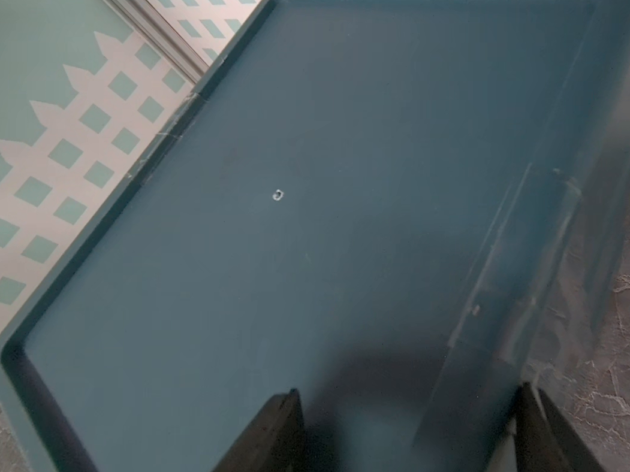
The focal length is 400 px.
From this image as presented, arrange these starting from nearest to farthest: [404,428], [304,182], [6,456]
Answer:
[404,428] → [304,182] → [6,456]

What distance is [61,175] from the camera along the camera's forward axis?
0.652m

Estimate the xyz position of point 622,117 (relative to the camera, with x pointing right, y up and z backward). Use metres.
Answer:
(0.094, 0.034, -0.105)

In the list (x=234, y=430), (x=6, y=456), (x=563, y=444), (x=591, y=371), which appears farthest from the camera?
(x=6, y=456)

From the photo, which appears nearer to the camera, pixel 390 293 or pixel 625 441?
pixel 390 293

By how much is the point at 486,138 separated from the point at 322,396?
78 millimetres

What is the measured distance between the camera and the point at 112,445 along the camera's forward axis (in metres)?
0.139

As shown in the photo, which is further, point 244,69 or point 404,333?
point 244,69

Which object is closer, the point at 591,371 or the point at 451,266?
the point at 451,266

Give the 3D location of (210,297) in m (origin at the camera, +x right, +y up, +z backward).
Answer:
(-0.032, -0.018, -0.144)

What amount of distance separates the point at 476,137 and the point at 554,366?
0.222 feet

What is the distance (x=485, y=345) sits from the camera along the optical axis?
0.278ft

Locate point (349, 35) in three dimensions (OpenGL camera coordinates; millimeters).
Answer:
(15, 80, -167)

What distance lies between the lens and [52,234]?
66.8cm

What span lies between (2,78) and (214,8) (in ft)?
0.888

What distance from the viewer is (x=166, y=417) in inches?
5.21

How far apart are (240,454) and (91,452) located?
0.275 feet

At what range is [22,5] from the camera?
1.865 ft

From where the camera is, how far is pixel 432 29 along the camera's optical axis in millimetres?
141

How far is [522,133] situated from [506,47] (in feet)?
0.115

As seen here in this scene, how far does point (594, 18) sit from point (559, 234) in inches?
2.73

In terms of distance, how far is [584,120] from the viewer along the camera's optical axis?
0.093 meters

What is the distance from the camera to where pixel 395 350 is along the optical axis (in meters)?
0.099
